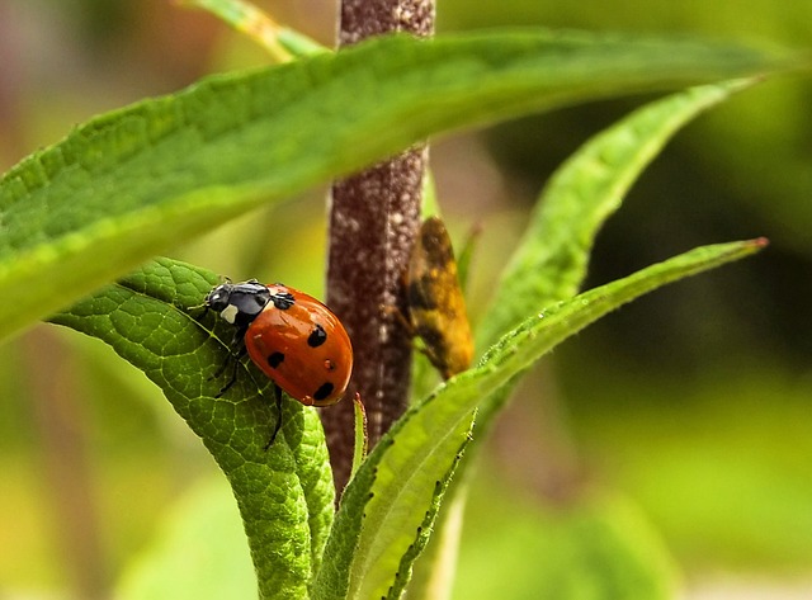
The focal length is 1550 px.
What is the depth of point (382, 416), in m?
0.062
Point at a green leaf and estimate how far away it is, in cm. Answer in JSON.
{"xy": [586, 204], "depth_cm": 6.5}
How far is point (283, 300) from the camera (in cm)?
6.2
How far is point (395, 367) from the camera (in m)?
0.062
